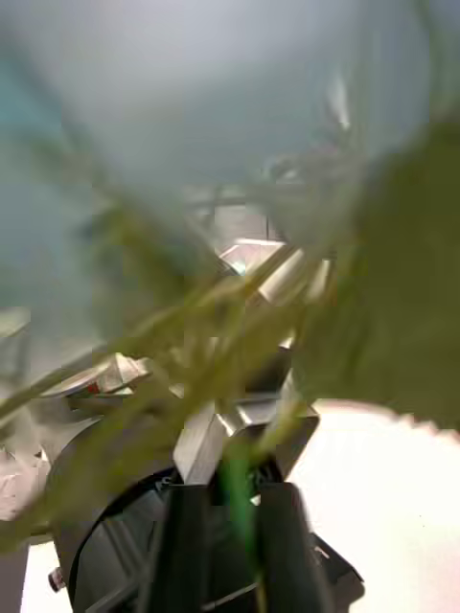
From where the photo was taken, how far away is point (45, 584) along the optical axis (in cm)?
45.4

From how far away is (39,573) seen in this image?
47.5cm
